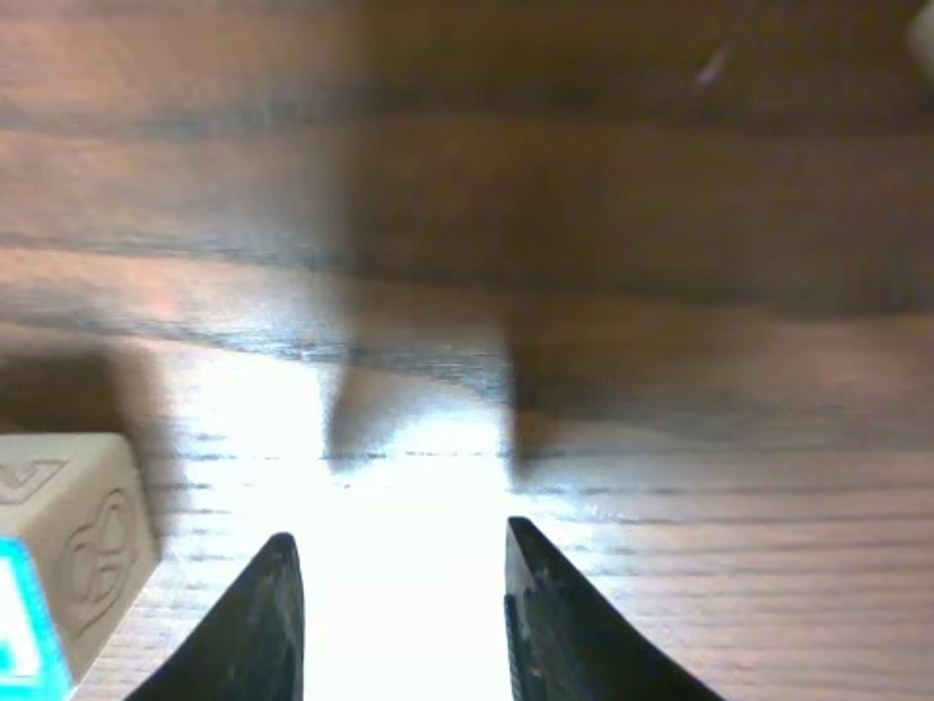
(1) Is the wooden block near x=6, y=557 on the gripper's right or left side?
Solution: left
